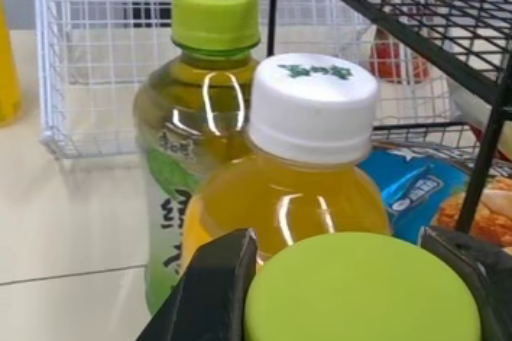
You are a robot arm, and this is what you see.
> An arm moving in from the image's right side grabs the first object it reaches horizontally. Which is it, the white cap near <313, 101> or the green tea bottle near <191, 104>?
the white cap
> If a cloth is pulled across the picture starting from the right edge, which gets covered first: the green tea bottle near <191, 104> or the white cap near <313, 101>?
the white cap
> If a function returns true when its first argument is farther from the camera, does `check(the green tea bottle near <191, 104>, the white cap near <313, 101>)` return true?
yes
